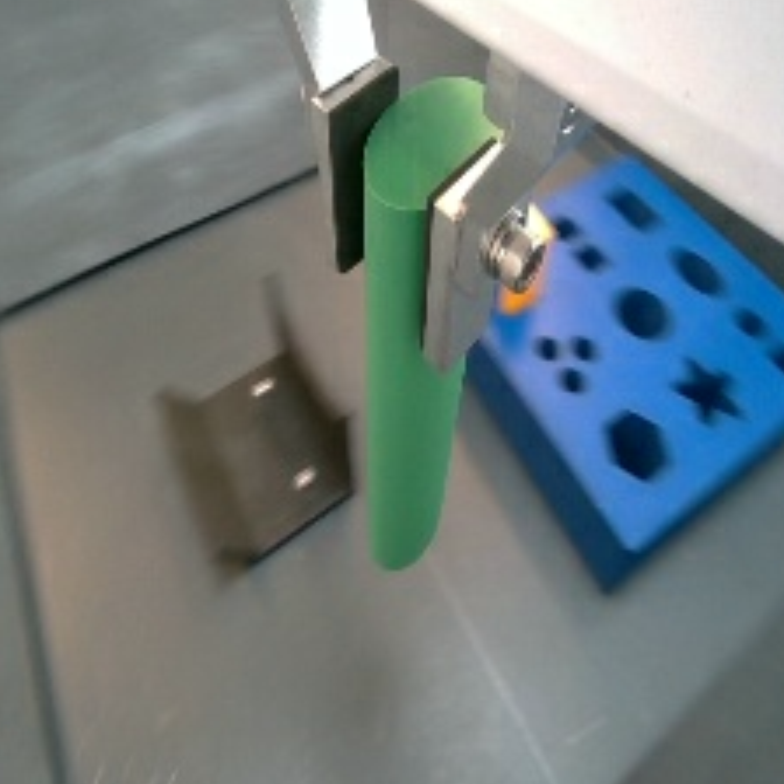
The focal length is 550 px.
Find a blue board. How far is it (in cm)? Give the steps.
Location: (656, 365)
Opposite edges: (518, 448), (736, 255)
Size in the image = sqrt((736 - 518)^2 + (448 - 255)^2) = 291 px
Physical size ≈ 23.0 cm
Distance from the camera = focal length * physical size / size in the image = 550 * 23.0 / 291 = 43.5 cm
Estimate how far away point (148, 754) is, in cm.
33.3
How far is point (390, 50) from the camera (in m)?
0.62
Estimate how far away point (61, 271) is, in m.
0.52
